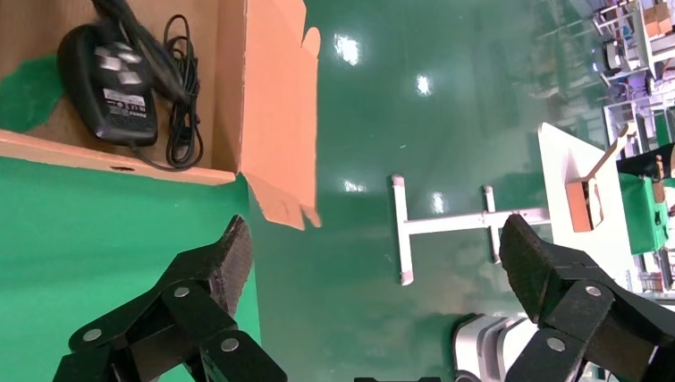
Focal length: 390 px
The camera sees the black mouse at (105, 85) at a depth of 32.4 cm.
Relative to the camera, point (114, 4) sits at a depth of 33.5 cm.
Measured from the camera, point (52, 370) is 29.7 cm away.
The scene depth at point (51, 168) is 31.6 cm.
